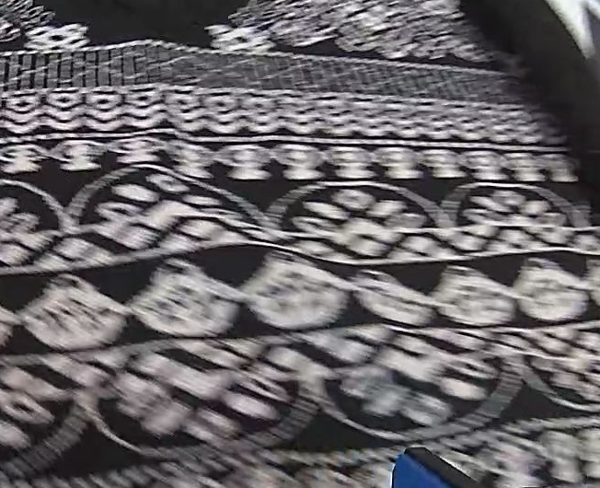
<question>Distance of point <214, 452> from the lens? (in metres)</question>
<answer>0.202 metres.</answer>
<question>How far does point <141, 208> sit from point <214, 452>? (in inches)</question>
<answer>3.7 inches.</answer>
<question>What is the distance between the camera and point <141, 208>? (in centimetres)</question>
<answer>24.7 centimetres.</answer>
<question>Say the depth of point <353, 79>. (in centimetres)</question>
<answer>32.8 centimetres.</answer>
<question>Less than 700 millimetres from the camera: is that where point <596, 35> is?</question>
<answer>Yes.</answer>
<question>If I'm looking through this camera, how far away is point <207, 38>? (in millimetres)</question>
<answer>320 millimetres.</answer>
